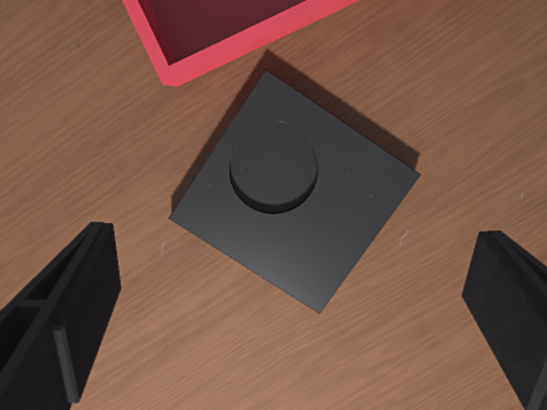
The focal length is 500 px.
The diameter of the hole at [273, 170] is 0.042m.
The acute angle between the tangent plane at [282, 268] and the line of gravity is 90°.
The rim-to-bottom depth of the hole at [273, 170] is 0.004m.
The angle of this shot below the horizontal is 77°.
